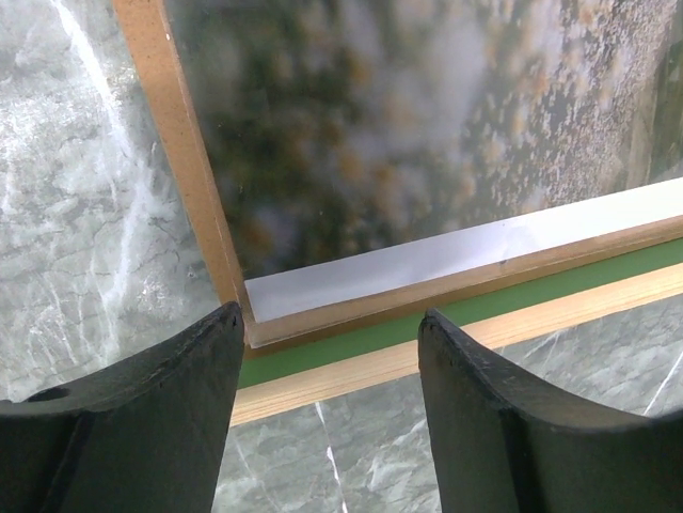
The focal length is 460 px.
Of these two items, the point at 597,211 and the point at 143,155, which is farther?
the point at 597,211

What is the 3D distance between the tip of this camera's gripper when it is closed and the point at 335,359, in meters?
0.021

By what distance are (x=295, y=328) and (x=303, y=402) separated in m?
0.027

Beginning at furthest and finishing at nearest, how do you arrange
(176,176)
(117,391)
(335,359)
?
1. (335,359)
2. (176,176)
3. (117,391)

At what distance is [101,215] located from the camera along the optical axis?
0.138 m

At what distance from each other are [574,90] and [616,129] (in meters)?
0.024

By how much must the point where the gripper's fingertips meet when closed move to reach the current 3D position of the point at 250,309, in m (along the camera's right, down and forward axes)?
(-0.027, -0.001, 0.005)

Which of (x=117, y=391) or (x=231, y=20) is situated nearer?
(x=117, y=391)

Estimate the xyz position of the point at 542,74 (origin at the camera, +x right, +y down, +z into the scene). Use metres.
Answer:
(0.062, -0.056, 0.140)

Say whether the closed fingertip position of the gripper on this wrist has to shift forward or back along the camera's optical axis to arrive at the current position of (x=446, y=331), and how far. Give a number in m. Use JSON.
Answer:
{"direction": "back", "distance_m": 0.034}

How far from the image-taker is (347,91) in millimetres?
131

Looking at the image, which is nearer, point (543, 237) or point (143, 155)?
point (143, 155)

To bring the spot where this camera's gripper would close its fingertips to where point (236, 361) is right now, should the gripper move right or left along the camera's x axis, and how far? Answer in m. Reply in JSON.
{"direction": "left", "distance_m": 0.028}

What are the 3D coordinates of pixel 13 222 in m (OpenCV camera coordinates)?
(-0.095, -0.010, 0.134)

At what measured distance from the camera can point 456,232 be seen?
0.522ft

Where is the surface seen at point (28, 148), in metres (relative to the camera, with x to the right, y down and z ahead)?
(-0.085, -0.029, 0.126)

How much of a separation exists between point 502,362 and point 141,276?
0.112m

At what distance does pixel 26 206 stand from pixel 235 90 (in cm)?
6.9

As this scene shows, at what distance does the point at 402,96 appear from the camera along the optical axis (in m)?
0.134

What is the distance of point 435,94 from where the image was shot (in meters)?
0.136

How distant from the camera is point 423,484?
22.7 centimetres

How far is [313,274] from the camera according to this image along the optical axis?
154 millimetres

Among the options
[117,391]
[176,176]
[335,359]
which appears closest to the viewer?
[117,391]

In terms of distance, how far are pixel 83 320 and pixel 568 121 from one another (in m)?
0.172

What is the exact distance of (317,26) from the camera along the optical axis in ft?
0.399

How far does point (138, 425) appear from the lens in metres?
0.075

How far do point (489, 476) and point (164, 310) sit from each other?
0.389 feet
